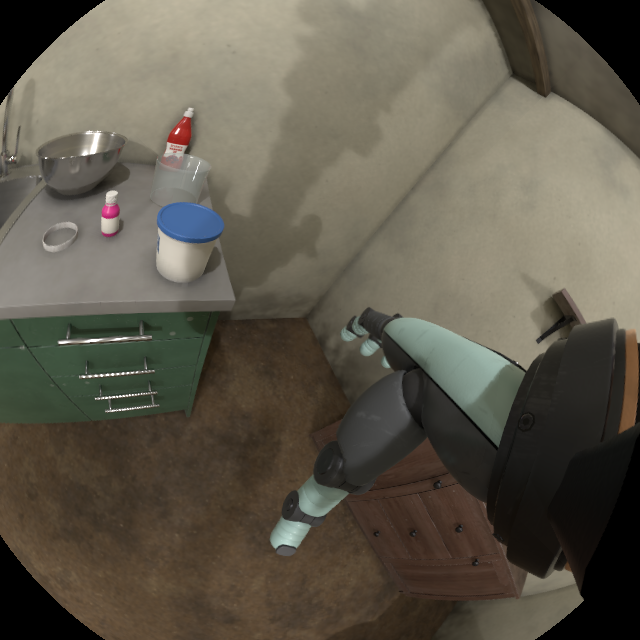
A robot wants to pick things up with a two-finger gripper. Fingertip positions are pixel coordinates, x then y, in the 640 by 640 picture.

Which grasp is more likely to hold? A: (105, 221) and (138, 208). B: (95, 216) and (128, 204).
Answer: B

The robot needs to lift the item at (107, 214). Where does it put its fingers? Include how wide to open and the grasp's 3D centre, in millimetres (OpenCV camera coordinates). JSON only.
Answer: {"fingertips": [[99, 203], [121, 215]], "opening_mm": 72, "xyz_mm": [-378, -199, 262]}

